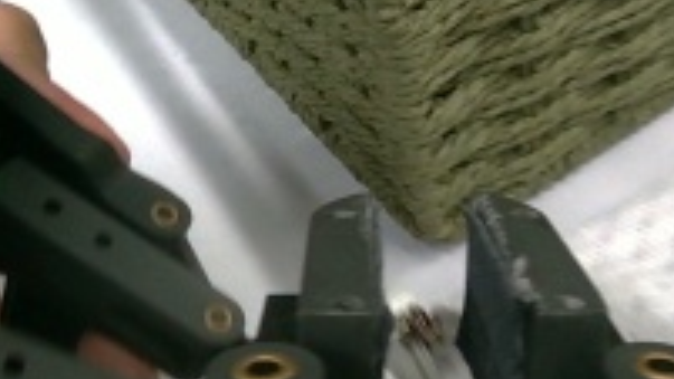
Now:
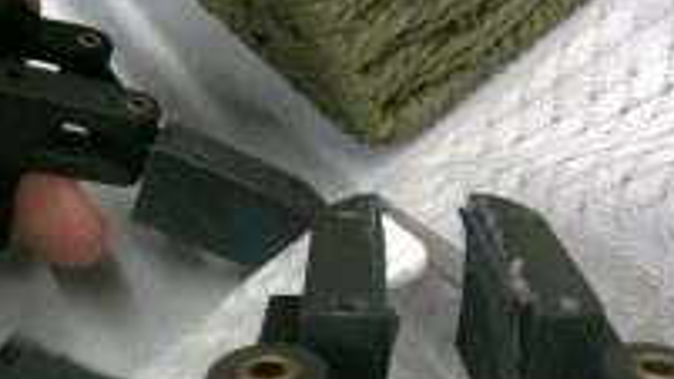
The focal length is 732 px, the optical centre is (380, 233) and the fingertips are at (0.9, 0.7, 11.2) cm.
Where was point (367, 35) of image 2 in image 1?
[448, 150]
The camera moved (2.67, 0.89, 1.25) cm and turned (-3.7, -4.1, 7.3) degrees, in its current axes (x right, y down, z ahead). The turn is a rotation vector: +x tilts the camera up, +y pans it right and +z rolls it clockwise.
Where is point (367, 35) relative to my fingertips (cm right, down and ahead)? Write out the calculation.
Same point in image 1: (448, 150)
Lens distortion: small
Corrected for the turn = (448, 150) rotated by (3.7, 4.1, -7.3) degrees = (488, 89)
Shift in x = 488 − 367 = 121 px
Pixels from centre = 488 − 380 = 108 px
Depth = (focal length × move right − pixels from centre × move ahead) ÷ shift = (732 × 2.67 − 108 × 1.25) ÷ 121 = (1954.44 − 135) ÷ 121 = 1819.44 ÷ 121 = 15.0 cm
Right of the camera = (x − centre x) × depth ÷ focal length = (367 − 380) × 15.0 ÷ 732 = -0.3 cm
Down from the camera = (y − centre y) × depth ÷ focal length = (35 − 233) × 15.0 ÷ 732 = -4.1 cm
Offset = (right, down, depth) − fingertips = (-0.3, -4.1, 15.0) − (0.9, 0.7, 11.2) = (-1.2, -4.8, 3.8) cm
Between the fingers? no
